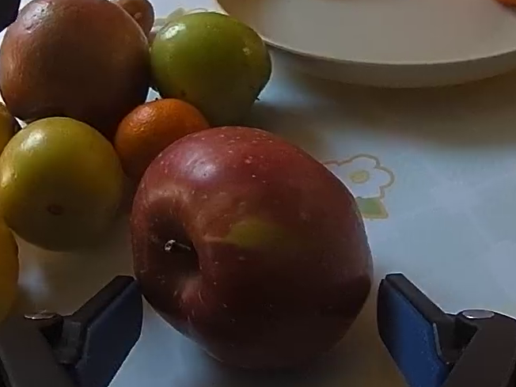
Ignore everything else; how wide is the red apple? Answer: 5.8 centimetres
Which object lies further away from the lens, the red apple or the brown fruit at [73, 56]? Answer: the brown fruit
